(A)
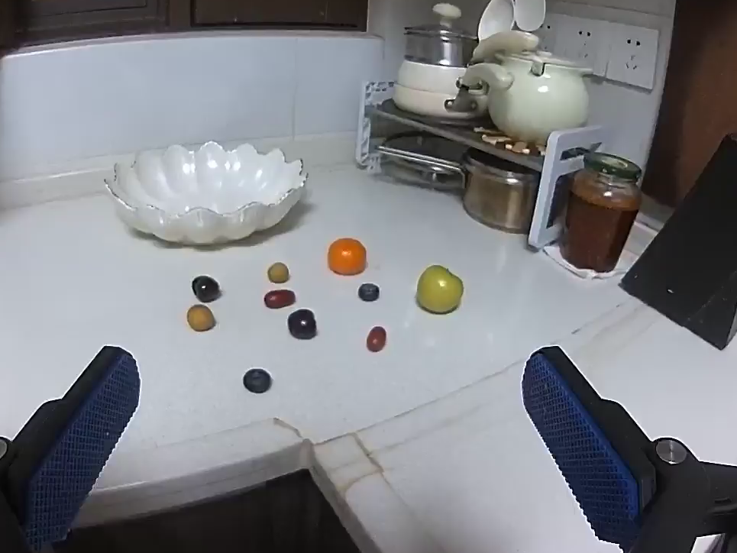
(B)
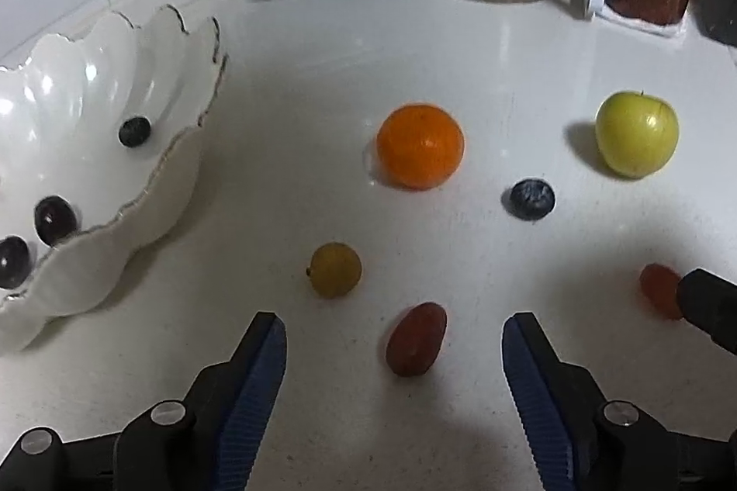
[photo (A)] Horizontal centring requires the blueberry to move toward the right.
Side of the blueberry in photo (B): right.
